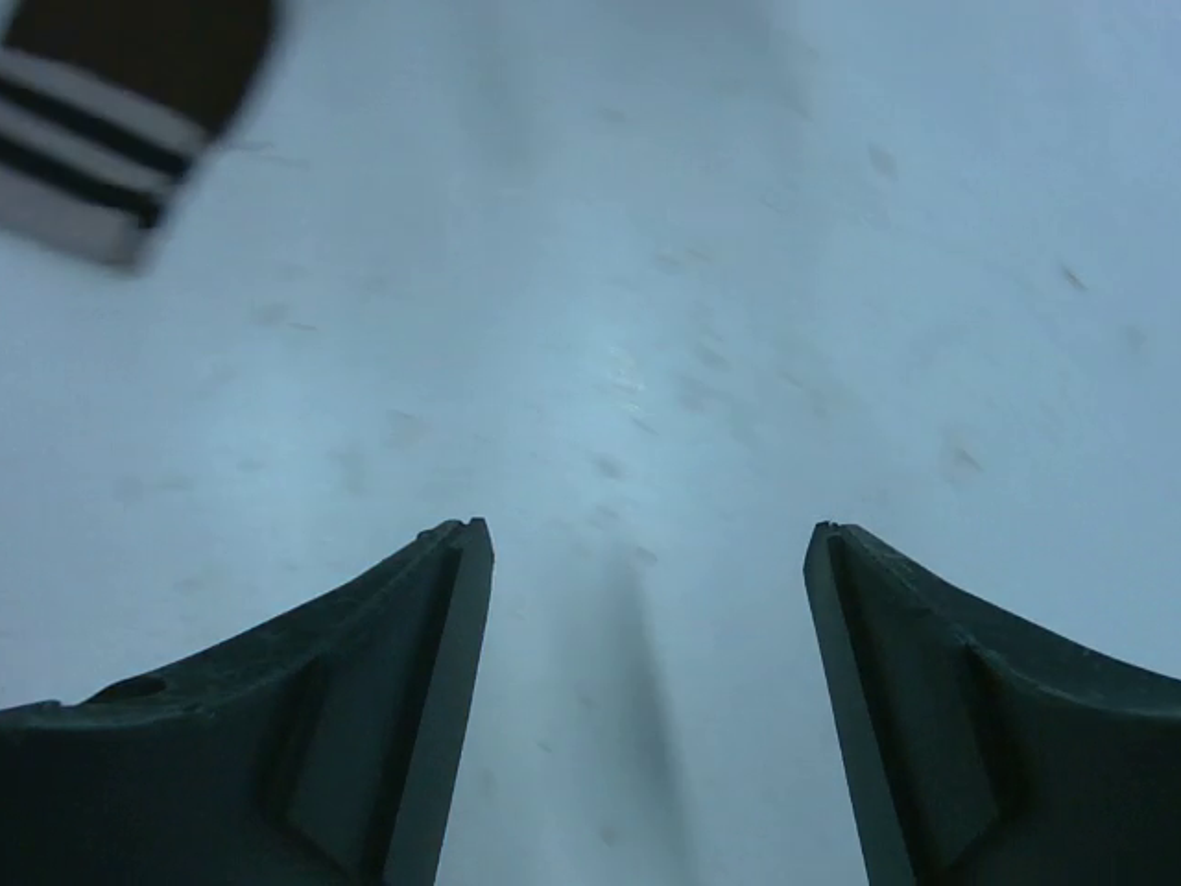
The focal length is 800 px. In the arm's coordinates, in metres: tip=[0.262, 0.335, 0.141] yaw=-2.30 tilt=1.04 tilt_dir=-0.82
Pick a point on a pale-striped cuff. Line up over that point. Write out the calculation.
Pale-striped cuff: at (58, 157)
Going straight down, the gripper lands at: (589, 555)
Error right in the image ≈ -0.180 m
Error up in the image ≈ 0.129 m
Image right, in the arm's axes = (cos(yaw), sin(yaw)) = (cos(-2.30), sin(-2.30)) = (-0.666, -0.746)
Image up, in the arm's axes = (-sin(yaw), cos(yaw)) = (0.746, -0.666)
Move = error right × image right + error up × image up = -0.180 × (-0.666, -0.746) + 0.129 × (0.746, -0.666) = (0.216, 0.048) m
Goal = tip + move = (0.262, 0.335) + (0.216, 0.048) = (0.478, 0.383) m
Distance to move = √(0.216² + 0.048²) = 0.221 m
Lined up before moving (within 0.02 m)? 0.221 ≥ 0.02, so no
